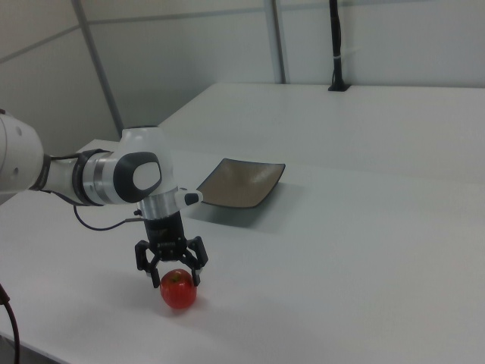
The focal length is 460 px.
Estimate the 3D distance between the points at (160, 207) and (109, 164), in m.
0.145
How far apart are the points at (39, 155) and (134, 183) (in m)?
0.195
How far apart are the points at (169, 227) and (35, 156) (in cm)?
34.2
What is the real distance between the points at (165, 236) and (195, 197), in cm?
9.7
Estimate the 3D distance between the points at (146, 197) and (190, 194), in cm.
9.2
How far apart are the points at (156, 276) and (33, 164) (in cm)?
44.1
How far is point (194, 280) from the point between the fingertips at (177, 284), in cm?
4.9
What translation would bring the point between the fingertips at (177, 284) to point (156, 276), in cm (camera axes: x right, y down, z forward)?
-4.6, -1.7, 0.4
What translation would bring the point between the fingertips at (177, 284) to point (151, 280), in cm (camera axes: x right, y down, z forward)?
-5.6, -0.9, 0.4
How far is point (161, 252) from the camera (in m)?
0.944
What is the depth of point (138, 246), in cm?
96.1
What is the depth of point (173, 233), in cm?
91.9
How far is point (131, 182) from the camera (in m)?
0.792
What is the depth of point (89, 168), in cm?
80.9
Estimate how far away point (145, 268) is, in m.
0.981
